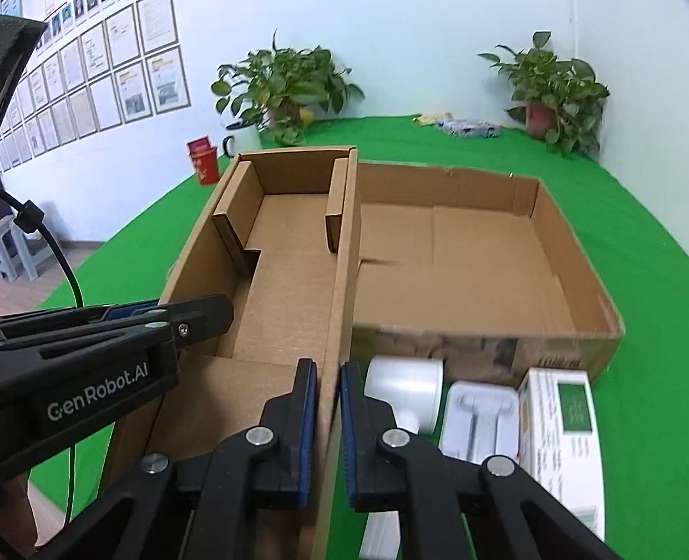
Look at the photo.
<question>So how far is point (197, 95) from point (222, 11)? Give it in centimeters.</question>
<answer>41cm</answer>
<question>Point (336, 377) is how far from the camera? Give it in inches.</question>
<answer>4in</answer>
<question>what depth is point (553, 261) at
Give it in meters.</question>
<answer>0.40m</answer>
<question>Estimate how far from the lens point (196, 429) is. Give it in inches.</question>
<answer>5in</answer>
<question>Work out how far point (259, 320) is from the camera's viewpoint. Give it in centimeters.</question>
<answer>16cm</answer>
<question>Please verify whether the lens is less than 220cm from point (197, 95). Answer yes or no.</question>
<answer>Yes</answer>
